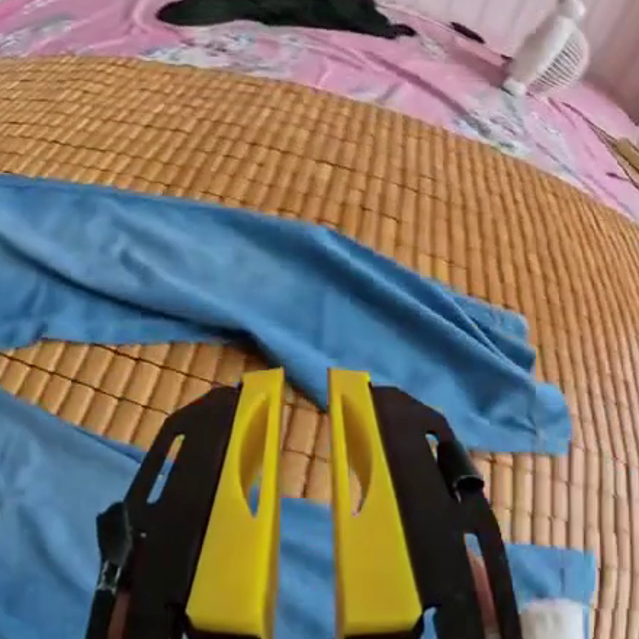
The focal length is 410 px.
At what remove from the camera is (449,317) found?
454mm

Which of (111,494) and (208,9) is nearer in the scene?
(111,494)

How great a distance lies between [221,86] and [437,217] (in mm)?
492

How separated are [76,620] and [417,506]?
33.1 centimetres

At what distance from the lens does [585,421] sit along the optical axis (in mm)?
438

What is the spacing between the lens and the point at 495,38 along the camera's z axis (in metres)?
1.457

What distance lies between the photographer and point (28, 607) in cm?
22.4

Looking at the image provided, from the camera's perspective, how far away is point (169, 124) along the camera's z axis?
621mm

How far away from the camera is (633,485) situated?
397 millimetres

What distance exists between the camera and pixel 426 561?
62mm

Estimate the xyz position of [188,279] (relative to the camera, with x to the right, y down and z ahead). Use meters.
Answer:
(-0.147, -0.047, 0.443)

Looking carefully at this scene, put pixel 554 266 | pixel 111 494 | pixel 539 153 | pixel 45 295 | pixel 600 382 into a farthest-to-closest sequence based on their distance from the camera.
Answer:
1. pixel 539 153
2. pixel 554 266
3. pixel 600 382
4. pixel 45 295
5. pixel 111 494

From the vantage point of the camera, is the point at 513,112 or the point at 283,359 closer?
the point at 283,359

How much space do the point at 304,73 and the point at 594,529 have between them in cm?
95.7

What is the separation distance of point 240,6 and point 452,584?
1365 millimetres

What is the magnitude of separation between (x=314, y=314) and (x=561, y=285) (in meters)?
0.408

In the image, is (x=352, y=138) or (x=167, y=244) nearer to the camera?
(x=167, y=244)

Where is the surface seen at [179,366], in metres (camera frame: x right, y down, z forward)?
(-0.137, 0.044, 0.382)

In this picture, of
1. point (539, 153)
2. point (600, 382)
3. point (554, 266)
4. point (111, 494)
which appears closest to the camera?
point (111, 494)

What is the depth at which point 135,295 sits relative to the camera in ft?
1.347

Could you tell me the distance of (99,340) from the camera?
37.8cm

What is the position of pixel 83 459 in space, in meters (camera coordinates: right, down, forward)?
(-0.208, 0.118, 0.307)

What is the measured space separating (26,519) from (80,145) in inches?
21.55
